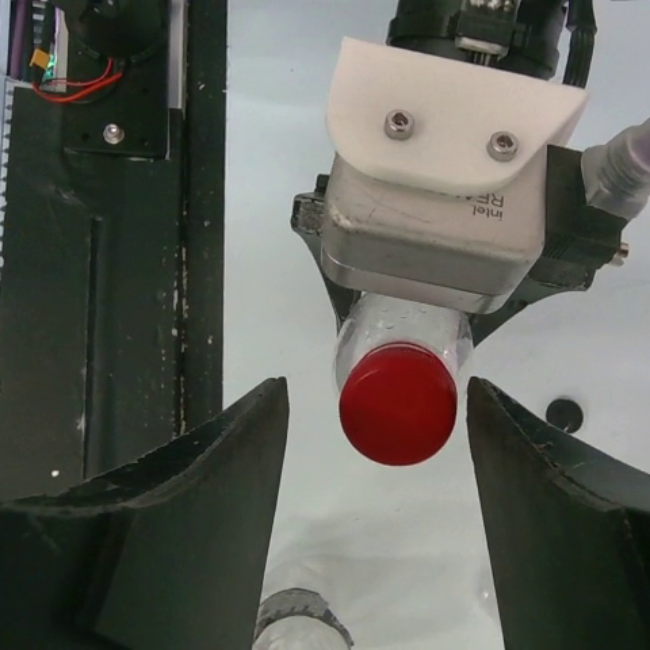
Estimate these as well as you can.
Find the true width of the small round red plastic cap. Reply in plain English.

1.2 in or so.

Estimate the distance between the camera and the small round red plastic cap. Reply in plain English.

Its depth is about 5.3 in.

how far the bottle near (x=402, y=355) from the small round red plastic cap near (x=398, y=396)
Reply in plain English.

roughly 0.4 in

